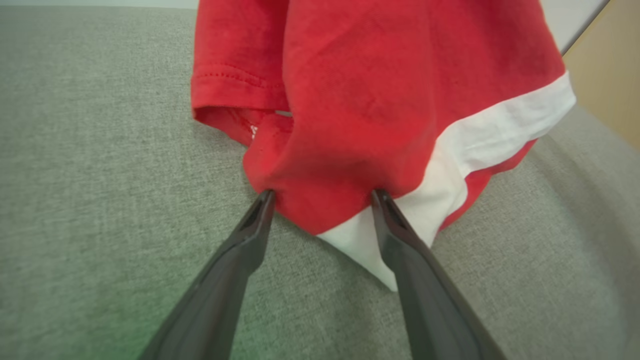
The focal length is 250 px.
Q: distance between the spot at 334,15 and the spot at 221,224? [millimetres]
About 92 millimetres
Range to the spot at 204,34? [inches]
About 4.1 inches
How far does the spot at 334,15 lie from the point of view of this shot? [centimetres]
About 8.6 centimetres
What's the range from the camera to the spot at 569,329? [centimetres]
About 11.8 centimetres
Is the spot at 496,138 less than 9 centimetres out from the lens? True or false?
False
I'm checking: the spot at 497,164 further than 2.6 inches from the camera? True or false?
True
